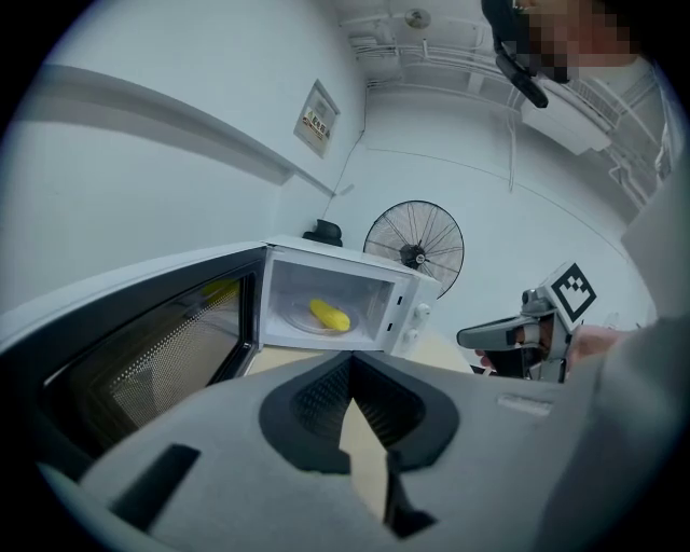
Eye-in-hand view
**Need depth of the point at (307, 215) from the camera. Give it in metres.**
1.49

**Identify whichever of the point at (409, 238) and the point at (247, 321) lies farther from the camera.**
point at (409, 238)

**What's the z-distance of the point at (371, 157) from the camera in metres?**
1.60

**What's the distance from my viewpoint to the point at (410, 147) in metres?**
1.45

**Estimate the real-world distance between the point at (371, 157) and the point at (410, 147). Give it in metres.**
0.45

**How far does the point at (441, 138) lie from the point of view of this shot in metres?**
1.31

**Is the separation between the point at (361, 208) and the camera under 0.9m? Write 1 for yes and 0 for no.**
0

